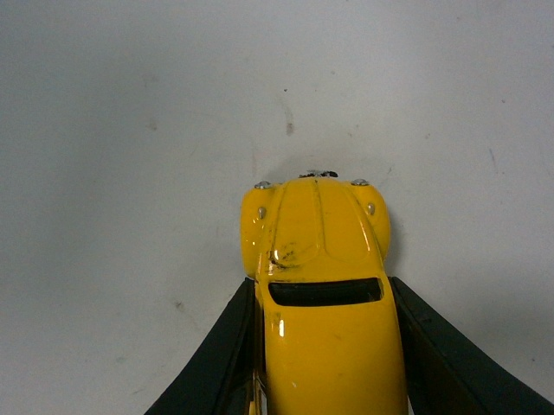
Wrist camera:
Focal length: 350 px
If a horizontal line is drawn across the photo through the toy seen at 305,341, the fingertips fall above it.
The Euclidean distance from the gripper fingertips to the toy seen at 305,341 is 0.022 m.
